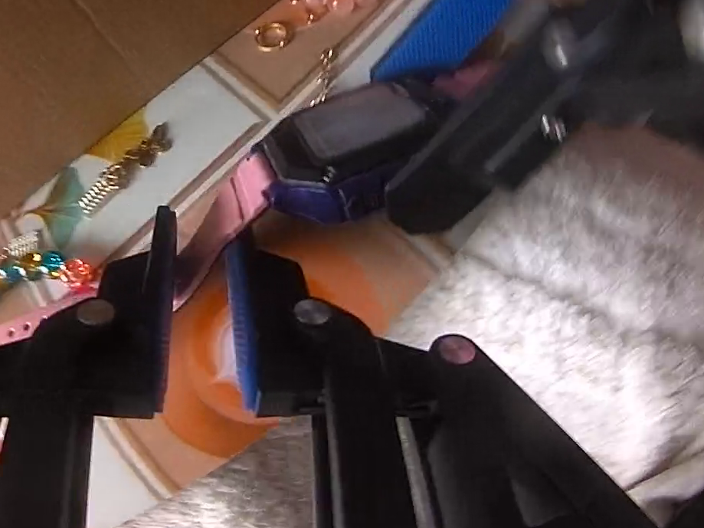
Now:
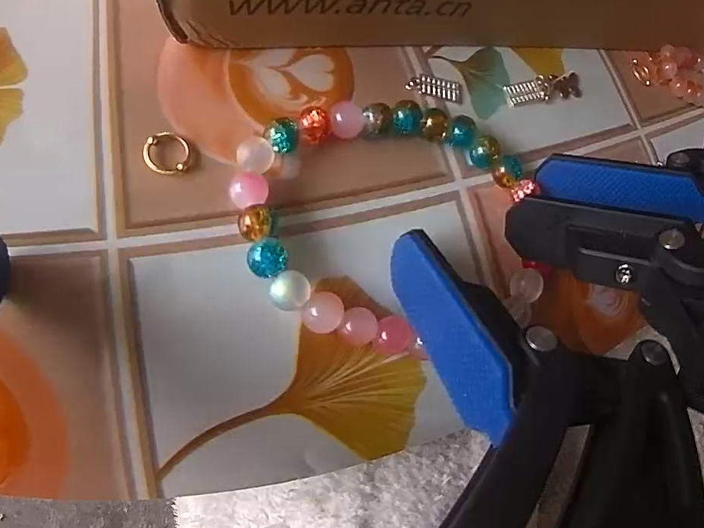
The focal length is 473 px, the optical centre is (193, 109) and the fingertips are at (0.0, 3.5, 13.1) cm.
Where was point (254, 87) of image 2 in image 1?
out of view
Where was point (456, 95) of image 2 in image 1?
[38, 239]
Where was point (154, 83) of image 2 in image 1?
out of view
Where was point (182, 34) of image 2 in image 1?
out of view
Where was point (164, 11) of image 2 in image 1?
out of view
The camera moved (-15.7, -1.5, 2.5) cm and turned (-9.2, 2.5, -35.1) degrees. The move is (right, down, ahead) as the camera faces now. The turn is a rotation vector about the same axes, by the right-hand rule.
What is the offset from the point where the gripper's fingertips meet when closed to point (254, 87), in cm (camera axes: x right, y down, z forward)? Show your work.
In image 1: out of view, so can't triangulate
Estimated depth ≈ 13.9 cm
Right of the camera = (x - centre x) * depth / focal length = (254 - 193) * 13.9 / 473 = 1.8 cm
Down from the camera = (y - centre y) * depth / focal length = (87 - 109) * 13.9 / 473 = -0.6 cm
From the fingertips = (right, down, depth) - fingertips = (1.8, -0.6, 13.9) - (0.0, 3.5, 13.1) = (1.8, -4.1, 0.8) cm
Would closing now pinch that exact spot? no
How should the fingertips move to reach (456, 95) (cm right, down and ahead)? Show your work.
In image 1: (38, 239)
Lens distortion: too large to triangulate
Estimated depth ≈ 13.5 cm
Right of the camera ≈ 8.5 cm
Down from the camera ≈ -0.5 cm
From the fingertips = (right, down, depth) - fingertips = (8.5, -0.5, 13.5) - (0.0, 3.5, 13.1) = (8.5, -4.0, 0.4) cm
Would closing now pinch that exact spot? no
